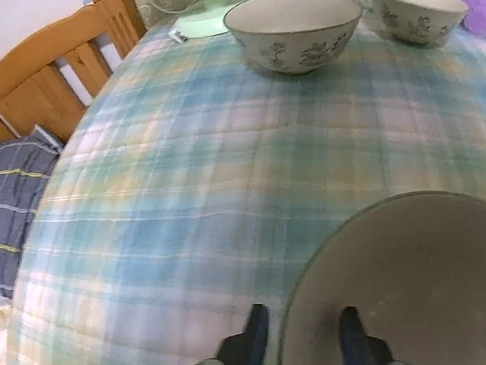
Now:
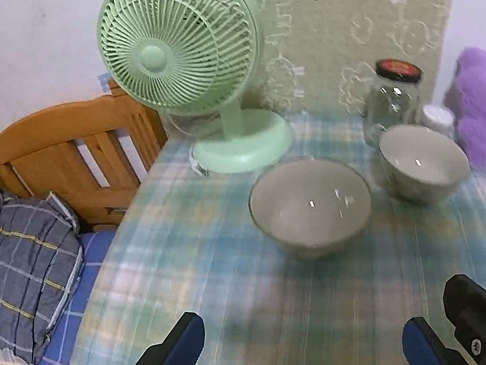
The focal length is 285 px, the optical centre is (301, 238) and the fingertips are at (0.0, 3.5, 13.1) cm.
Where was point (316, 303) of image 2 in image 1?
[303, 115]
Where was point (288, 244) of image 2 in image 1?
[268, 42]
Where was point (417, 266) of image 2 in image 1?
[423, 90]
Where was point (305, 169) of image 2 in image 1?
out of view
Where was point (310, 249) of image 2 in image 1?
[292, 37]
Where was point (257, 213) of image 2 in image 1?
[234, 23]
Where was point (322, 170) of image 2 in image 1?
out of view
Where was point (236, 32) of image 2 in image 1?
out of view
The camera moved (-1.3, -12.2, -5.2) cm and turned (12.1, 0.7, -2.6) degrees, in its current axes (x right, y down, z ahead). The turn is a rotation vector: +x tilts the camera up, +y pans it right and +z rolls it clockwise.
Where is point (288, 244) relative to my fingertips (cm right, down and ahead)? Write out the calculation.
Same point in image 1: (268, 42)
Lens distortion: too large to triangulate
Depth ~ 25.7 cm
Right of the camera = (x - centre x) * depth / focal length = (288 - 301) * 25.7 / 285 = -1.2 cm
Down from the camera = (y - centre y) * depth / focal length = (244 - 238) * 25.7 / 285 = 0.5 cm
From the fingertips = (right, down, depth) - fingertips = (-1.2, 0.5, 25.7) - (0.0, 3.5, 13.1) = (-1.2, -3.0, 12.6) cm
Would closing now pinch that exact spot? no
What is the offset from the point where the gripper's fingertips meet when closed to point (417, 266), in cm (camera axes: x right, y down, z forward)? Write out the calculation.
Same point in image 1: (423, 90)
Lens distortion: too large to triangulate
Depth ~ 31.5 cm
Right of the camera ~ 13.6 cm
Down from the camera ~ 3.3 cm
From the fingertips = (right, down, depth) - fingertips = (13.6, 3.3, 31.5) - (0.0, 3.5, 13.1) = (13.6, -0.2, 18.4) cm
Would closing now pinch that exact spot? no
